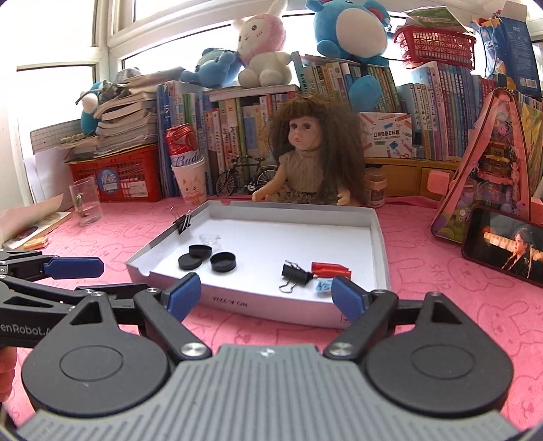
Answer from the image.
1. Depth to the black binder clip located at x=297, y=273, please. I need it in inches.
~11.2 in
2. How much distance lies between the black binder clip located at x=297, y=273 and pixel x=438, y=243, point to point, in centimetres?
~23.7 cm
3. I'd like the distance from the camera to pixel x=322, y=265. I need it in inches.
~11.7 in
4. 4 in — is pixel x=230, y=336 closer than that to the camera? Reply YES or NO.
NO
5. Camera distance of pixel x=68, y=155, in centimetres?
~63.1 cm
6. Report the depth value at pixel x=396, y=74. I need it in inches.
~19.7 in
